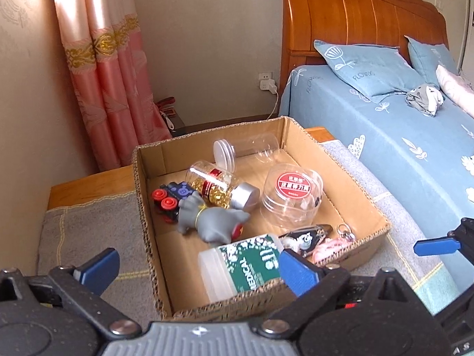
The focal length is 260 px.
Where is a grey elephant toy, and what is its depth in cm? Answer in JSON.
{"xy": [218, 225], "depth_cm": 26.4}
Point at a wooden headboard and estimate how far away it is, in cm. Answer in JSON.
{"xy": [333, 3], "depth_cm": 94.2}
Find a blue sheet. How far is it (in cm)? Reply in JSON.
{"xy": [414, 151], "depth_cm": 60.0}
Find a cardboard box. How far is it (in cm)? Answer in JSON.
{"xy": [172, 253], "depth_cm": 29.2}
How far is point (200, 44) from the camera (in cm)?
114.6
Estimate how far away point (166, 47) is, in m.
1.119
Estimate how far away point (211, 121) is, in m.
1.468
